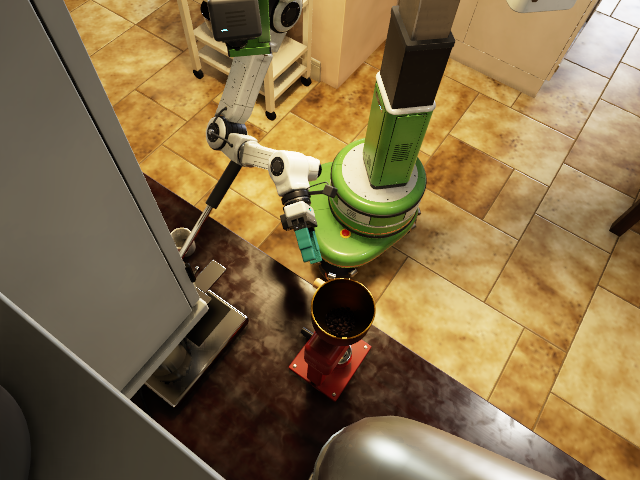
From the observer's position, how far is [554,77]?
9.870ft

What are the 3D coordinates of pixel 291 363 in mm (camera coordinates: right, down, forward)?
(-70, 302, 1178)

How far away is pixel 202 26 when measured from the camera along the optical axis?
2658 millimetres

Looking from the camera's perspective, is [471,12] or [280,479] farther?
[471,12]

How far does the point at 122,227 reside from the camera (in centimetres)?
50.9

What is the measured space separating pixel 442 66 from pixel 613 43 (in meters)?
2.510

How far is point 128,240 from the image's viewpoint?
1.741 feet

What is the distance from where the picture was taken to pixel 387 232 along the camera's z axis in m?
2.031

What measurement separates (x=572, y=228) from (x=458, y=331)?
34.28 inches

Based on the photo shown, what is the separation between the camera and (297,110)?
2780mm

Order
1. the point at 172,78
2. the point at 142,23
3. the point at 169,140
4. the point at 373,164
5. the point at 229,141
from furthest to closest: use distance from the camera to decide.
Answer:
the point at 142,23 > the point at 172,78 > the point at 169,140 > the point at 373,164 > the point at 229,141

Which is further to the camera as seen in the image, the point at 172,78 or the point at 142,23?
the point at 142,23

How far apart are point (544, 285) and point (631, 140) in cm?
117.5

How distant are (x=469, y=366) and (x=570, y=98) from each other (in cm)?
185.3

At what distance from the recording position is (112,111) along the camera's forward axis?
0.414m

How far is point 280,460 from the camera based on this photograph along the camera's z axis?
1083mm

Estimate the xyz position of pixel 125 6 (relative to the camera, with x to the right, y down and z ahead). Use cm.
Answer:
(-127.7, -153.3, 316.0)

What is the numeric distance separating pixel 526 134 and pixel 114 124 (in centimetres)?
275.9

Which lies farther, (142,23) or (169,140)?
(142,23)

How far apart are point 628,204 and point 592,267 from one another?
0.483 m

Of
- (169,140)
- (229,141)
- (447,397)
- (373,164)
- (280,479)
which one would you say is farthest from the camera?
(169,140)

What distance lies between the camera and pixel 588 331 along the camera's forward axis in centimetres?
219.8

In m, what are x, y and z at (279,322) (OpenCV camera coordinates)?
(-0.104, 0.212, 1.240)
